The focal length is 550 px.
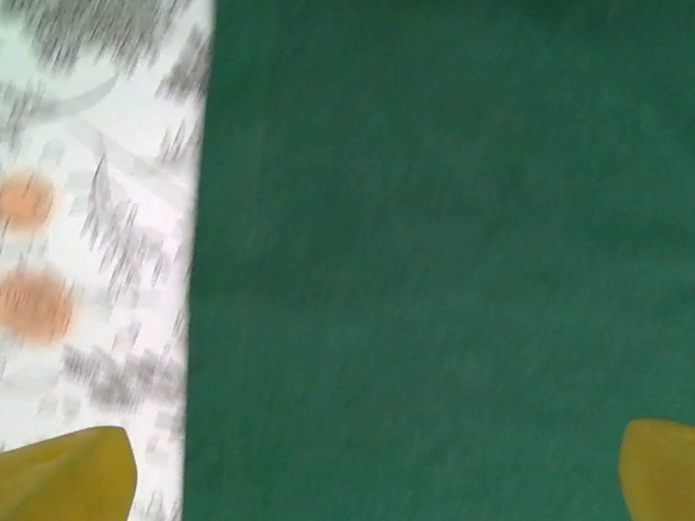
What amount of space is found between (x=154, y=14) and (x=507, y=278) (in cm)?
14.9

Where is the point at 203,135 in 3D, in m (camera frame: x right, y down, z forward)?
(-0.048, -0.042, 0.185)

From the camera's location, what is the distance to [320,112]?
182 millimetres

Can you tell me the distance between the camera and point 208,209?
19.2cm

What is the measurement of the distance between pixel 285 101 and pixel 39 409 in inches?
5.96

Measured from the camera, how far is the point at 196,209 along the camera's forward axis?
0.630 ft

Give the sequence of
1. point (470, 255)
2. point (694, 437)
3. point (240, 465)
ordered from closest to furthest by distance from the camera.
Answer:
point (694, 437) < point (470, 255) < point (240, 465)

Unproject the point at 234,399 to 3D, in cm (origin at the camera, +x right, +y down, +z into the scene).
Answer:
(-4.3, 5.4, 21.3)

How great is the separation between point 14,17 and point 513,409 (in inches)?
8.78

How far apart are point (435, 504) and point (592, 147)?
15.4 cm

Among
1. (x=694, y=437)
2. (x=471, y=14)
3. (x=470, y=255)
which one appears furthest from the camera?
(x=470, y=255)

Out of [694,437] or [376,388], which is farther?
[376,388]

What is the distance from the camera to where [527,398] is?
0.212m

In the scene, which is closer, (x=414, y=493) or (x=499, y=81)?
(x=499, y=81)

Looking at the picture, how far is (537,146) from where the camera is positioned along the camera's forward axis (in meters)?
0.185

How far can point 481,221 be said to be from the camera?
0.192 m

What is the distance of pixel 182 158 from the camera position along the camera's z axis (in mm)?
187

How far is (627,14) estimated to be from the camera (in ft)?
0.561

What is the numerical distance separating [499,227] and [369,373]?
73 mm

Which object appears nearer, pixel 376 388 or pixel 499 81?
pixel 499 81

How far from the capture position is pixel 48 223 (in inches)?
7.63

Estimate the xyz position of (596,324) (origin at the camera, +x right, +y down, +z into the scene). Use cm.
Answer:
(9.4, 2.4, 20.3)

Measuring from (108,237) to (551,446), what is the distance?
188 millimetres
